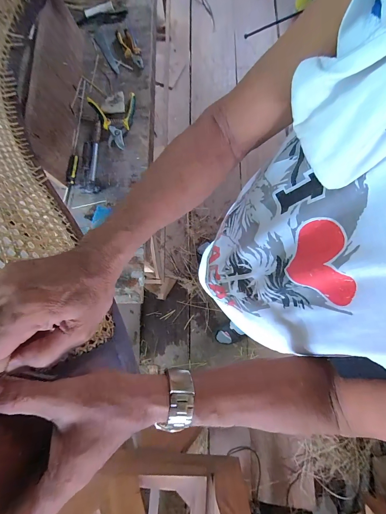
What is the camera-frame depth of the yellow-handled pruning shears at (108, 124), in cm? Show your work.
Opposite edges: (87, 97), (123, 149)
Actual span parallel to the image plane ≈ 18.7 cm
Apparent span = √((123 − 87)² + (149 − 97)²) = 63 px
Focal length ≈ 250 px
Distance = focal length × actual span ÷ apparent span = 250 × 18.7 ÷ 63 = 74.2 cm
